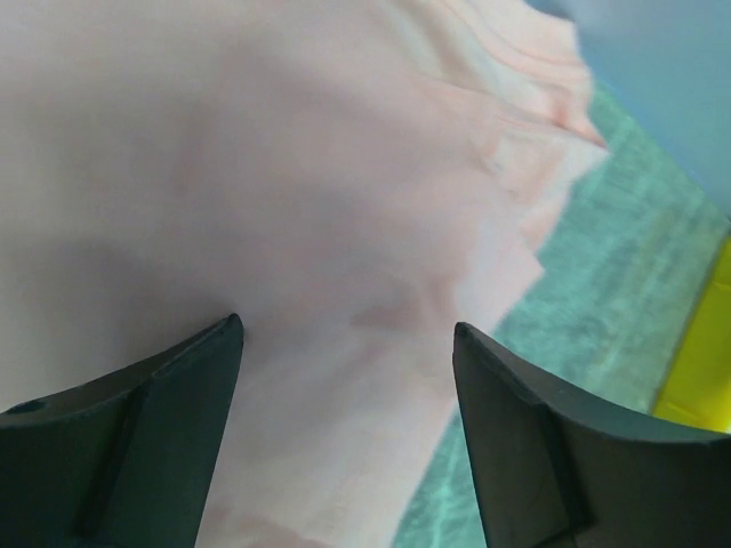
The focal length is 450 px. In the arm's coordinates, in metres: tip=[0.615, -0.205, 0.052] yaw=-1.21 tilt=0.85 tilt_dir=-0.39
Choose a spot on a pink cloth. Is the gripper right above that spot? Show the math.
Pink cloth: at (340, 171)
Spot straight below the gripper: (303, 305)
Gap right in the picture ≈ 0.015 m
Gap up in the picture ≈ 0.049 m
Picture right, in the arm's axes = (cos(yaw), sin(yaw)) = (cos(-1.21), sin(-1.21)) = (0.353, -0.936)
Picture up, in the arm's axes = (-sin(yaw), cos(yaw)) = (0.936, 0.353)
Move = gap right × picture right + gap up × picture up = 0.015 × (0.353, -0.936) + 0.049 × (0.936, 0.353) = (0.051, 0.003) m
New position = tip + move = (0.615, -0.205) + (0.051, 0.003) = (0.666, -0.202) m
Distance to move = √(0.051² + 0.003²) = 0.051 m
Lined up (within 0.02 m)? 0.051 ≥ 0.02, so no
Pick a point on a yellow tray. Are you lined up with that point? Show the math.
Yellow tray: at (693, 399)
Spot straight below the gripper: (303, 305)
Gap right in the picture ≈ 0.392 m
Gap up in the picture ≈ -0.171 m
Picture right, in the arm's axes = (cos(yaw), sin(yaw)) = (cos(-1.21), sin(-1.21)) = (0.353, -0.936)
Picture up, in the arm's axes = (-sin(yaw), cos(yaw)) = (0.936, 0.353)
Move = gap right × picture right + gap up × picture up = 0.392 × (0.353, -0.936) + (-0.171) × (0.936, 0.353) = (-0.022, -0.427) m
New position = tip + move = (0.615, -0.205) + (-0.022, -0.427) = (0.593, -0.632) m
Distance to move = √((-0.022)² + (-0.427)²) = 0.428 m
Lined up (within 0.02 m)? 0.428 ≥ 0.02, so no
